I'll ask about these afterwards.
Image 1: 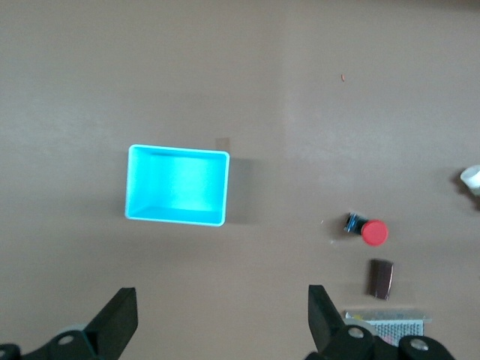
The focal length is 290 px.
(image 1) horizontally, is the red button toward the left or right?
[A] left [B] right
[B]
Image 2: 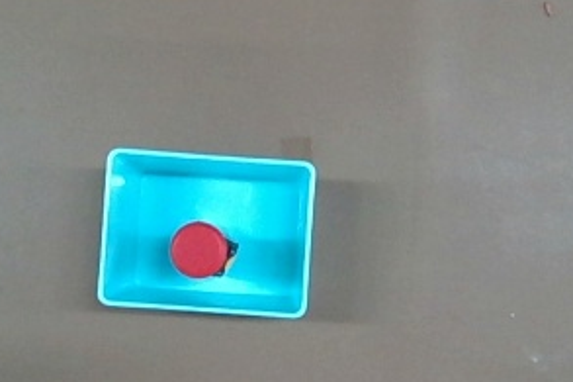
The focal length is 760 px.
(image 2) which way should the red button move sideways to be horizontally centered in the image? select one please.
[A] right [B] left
[A]
